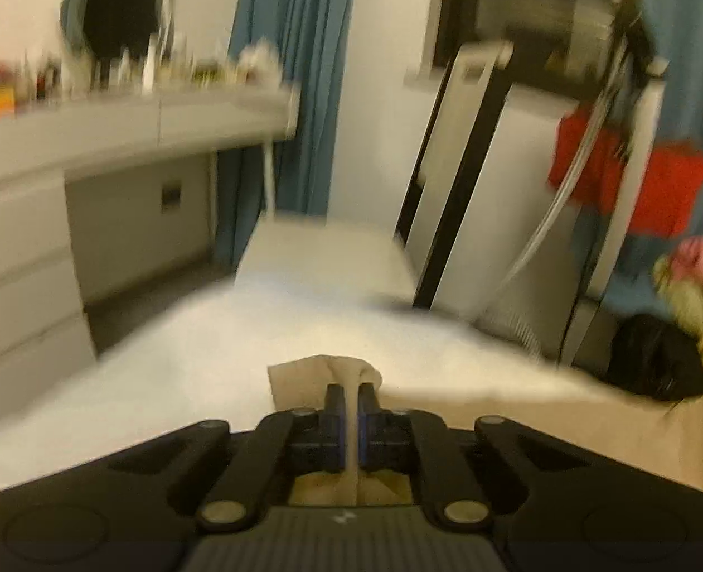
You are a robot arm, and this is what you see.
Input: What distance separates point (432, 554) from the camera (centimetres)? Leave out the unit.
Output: 4.7
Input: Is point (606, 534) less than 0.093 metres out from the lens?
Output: yes
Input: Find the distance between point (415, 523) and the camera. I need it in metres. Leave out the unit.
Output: 0.054
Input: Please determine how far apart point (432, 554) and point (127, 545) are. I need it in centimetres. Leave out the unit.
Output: 4.3
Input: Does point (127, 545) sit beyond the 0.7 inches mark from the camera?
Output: yes
